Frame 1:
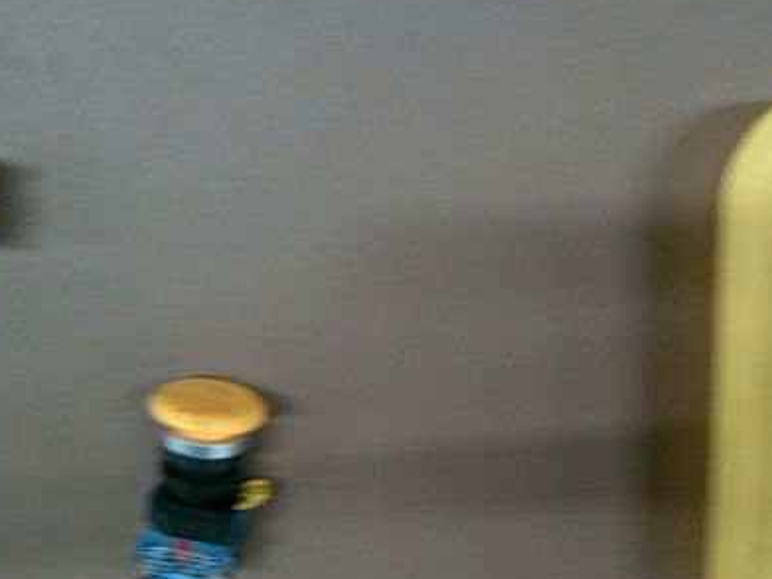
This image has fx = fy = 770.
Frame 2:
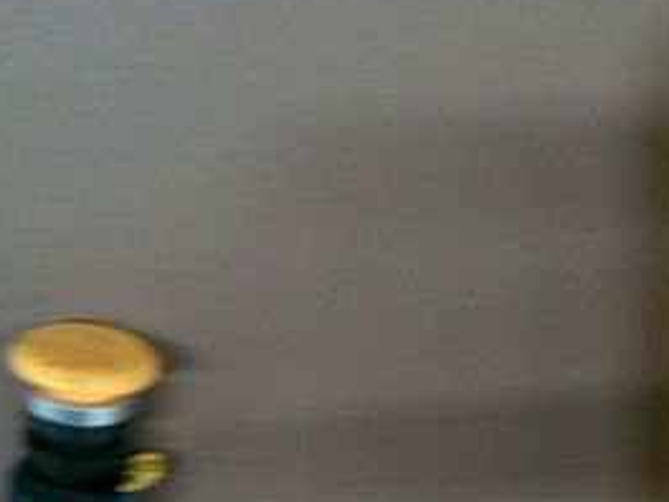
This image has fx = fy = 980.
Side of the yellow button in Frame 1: left.
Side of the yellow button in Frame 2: left.
